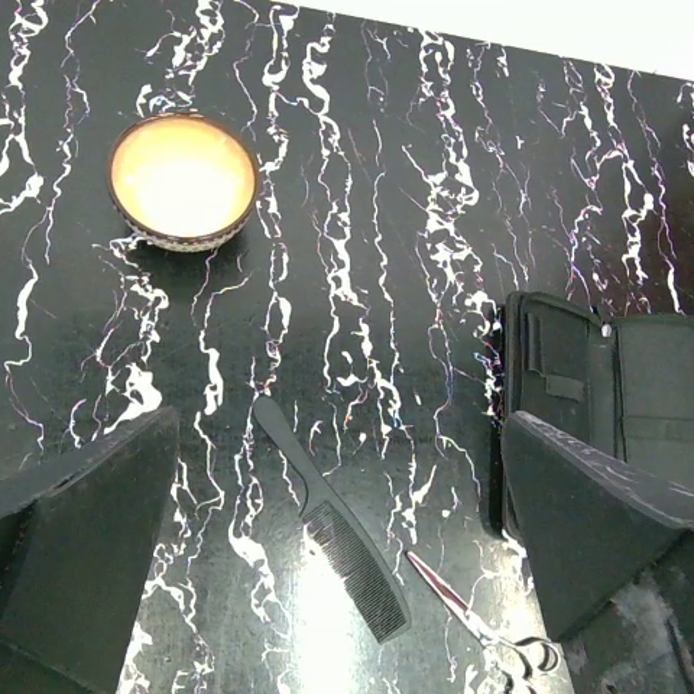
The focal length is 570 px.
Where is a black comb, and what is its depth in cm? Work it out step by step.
Location: (333, 527)
Edge pixels: (253, 404), (401, 632)
Apparent span = sqrt((401 - 253)^2 + (632 - 404)^2) = 272 px
Physical span: about 20.4 cm
Distance from the camera = focal length * physical span / apparent span = 570 * 20.4 / 272 = 42.8 cm
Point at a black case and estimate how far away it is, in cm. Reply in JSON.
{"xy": [631, 383], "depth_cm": 51.7}
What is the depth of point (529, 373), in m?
0.490
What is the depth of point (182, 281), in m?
0.458
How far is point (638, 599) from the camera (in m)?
0.082
